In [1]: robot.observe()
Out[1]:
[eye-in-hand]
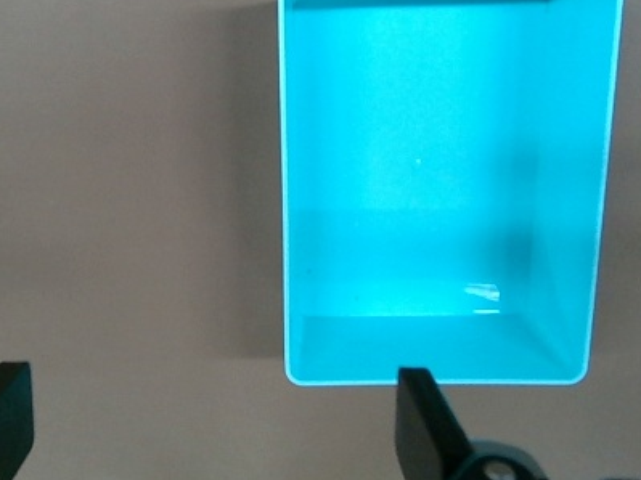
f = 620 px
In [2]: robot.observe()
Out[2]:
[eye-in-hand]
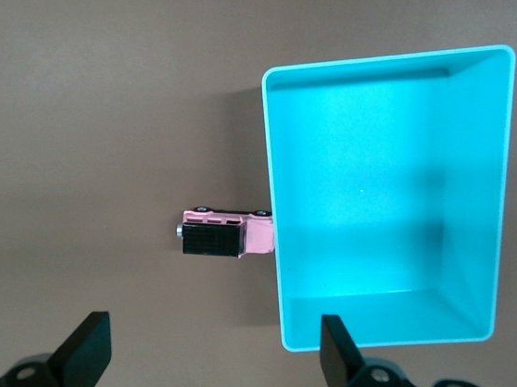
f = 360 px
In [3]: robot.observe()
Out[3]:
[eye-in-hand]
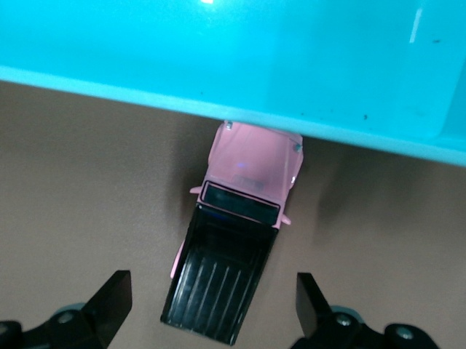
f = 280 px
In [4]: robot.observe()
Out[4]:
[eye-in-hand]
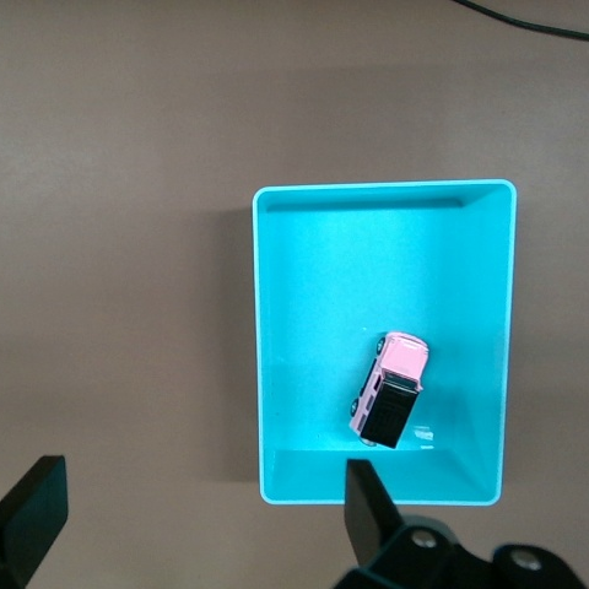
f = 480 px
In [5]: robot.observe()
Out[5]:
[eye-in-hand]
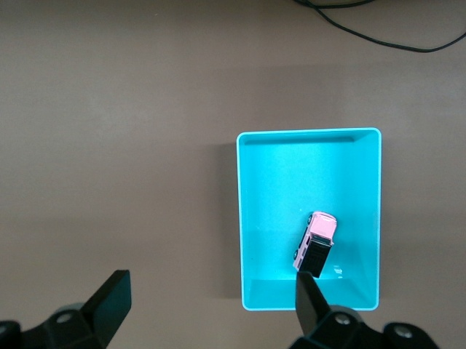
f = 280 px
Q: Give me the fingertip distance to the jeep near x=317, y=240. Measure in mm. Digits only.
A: 389
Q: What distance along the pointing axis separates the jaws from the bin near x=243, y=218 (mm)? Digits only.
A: 334
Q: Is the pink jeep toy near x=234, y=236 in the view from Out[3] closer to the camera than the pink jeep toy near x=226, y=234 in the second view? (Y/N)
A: Y
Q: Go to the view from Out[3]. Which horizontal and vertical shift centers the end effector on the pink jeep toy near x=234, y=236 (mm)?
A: 10 to the right, 27 up
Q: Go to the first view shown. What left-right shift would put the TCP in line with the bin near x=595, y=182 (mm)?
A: 257 to the right
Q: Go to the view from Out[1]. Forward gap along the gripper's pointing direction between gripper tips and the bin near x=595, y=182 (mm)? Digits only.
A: 287
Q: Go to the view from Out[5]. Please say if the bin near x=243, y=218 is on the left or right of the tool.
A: right
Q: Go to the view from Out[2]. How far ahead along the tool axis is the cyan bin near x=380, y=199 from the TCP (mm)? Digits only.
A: 269
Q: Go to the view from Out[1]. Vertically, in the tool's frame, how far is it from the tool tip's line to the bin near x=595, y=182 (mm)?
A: 4 up
